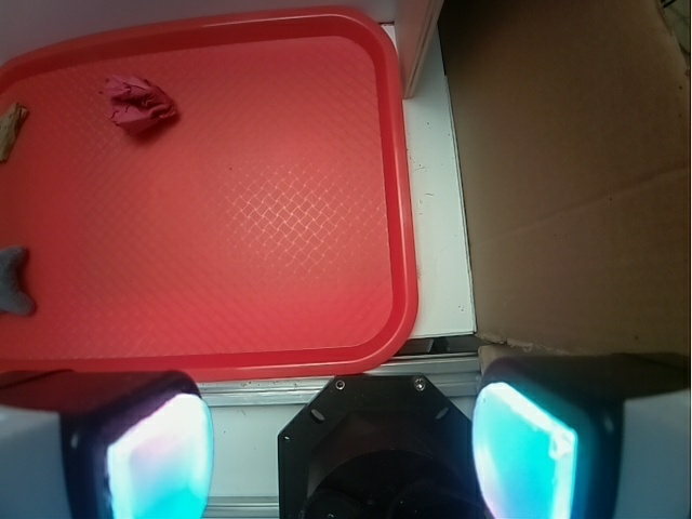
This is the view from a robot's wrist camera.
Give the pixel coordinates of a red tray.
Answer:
(325,270)
